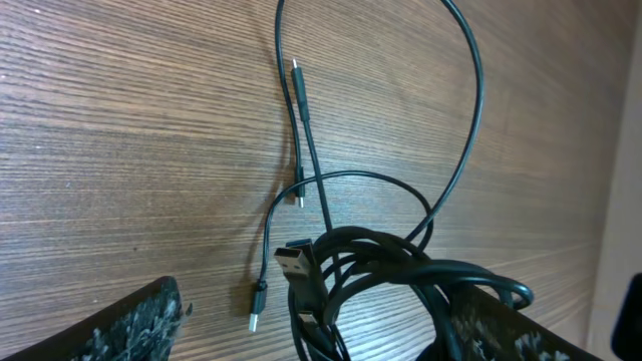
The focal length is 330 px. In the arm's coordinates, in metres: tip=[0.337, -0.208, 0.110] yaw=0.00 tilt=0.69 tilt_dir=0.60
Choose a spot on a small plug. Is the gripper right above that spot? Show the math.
Small plug: at (262, 285)
Spot straight below the gripper: (204, 221)
Gap right in the image ≈ 0.037 m
Gap up in the image ≈ -0.048 m
Image right, in the arm's axes = (cos(yaw), sin(yaw)) = (cos(0.00), sin(0.00)) = (1.000, 0.000)
Image up, in the arm's axes = (-sin(yaw), cos(yaw)) = (0.000, 1.000)
Move = gap right · image right + gap up · image up = 0.037 · (1.000, 0.000) + (-0.048) · (0.000, 1.000) = (0.037, -0.048) m
New position = tip + move = (0.337, -0.208) + (0.037, -0.048) = (0.374, -0.256) m
Distance to move = √(0.037² + (-0.048)²) = 0.061 m
Lined up (within 0.02 m)? 0.061 ≥ 0.02, so no
